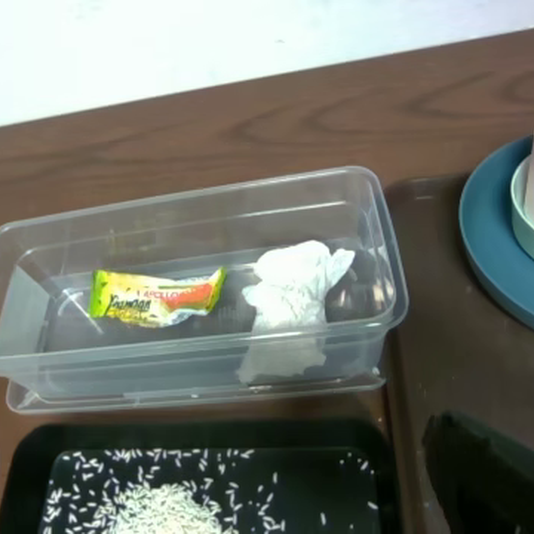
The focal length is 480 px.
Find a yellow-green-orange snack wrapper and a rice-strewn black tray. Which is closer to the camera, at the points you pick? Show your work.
Yellow-green-orange snack wrapper: pixel (149, 301), depth: about 42.6 cm
Rice-strewn black tray: pixel (319, 462), depth: about 33.9 cm
Compare the depths: 33.9 < 42.6
Closer: rice-strewn black tray
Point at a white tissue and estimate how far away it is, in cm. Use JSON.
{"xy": [300, 269], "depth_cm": 39.5}
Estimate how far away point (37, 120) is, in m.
0.688
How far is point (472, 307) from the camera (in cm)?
37.6
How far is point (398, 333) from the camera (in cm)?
37.8
